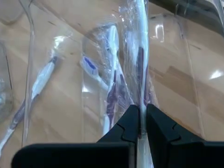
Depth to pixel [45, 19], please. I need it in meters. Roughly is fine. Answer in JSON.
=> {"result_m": 0.27}
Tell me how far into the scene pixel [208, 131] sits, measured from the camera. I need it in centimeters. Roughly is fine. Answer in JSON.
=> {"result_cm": 16}
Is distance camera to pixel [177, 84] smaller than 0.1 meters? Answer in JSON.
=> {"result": false}
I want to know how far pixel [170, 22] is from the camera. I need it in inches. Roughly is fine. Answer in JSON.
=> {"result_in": 8}
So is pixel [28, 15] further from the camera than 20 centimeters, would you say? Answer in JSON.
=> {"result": true}
